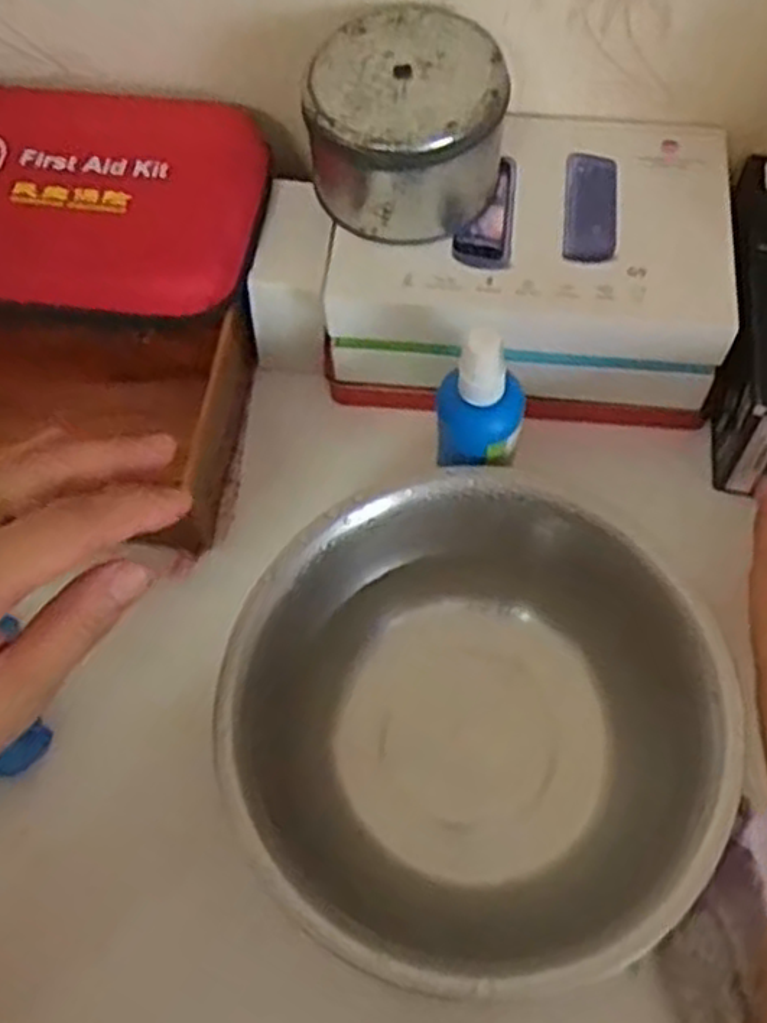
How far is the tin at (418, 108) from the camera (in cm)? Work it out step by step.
Opposite edges: (406, 2), (406, 245)
Actual size ≈ 11.6 cm
Apparent size = 245 − 2 = 243 px
Focal length ≈ 950 px
Distance = focal length × actual size / apparent size = 950 × 11.6 / 243 = 45.3 cm
